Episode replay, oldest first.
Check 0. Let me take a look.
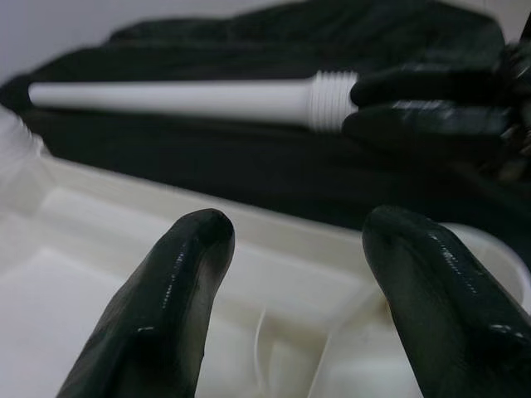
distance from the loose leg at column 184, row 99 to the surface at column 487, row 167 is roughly 9.6 inches
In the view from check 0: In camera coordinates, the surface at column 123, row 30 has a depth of 20.9 inches.
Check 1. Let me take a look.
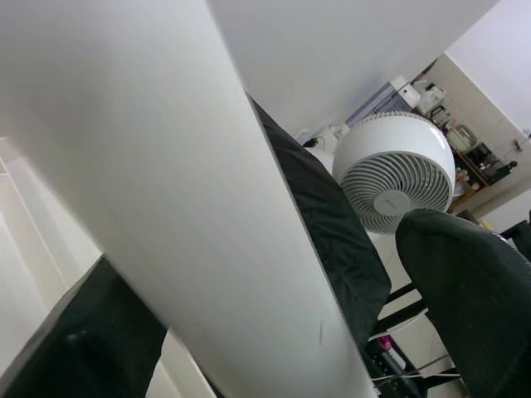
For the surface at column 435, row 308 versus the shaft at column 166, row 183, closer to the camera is the shaft at column 166, row 183.
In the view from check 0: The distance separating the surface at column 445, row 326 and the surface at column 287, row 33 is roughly 17.7 inches.
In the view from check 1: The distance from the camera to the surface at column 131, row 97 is 2.2 inches.
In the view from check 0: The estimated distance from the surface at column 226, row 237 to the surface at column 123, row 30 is 22.2 inches.
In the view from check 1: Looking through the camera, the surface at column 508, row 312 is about 2.4 inches away.
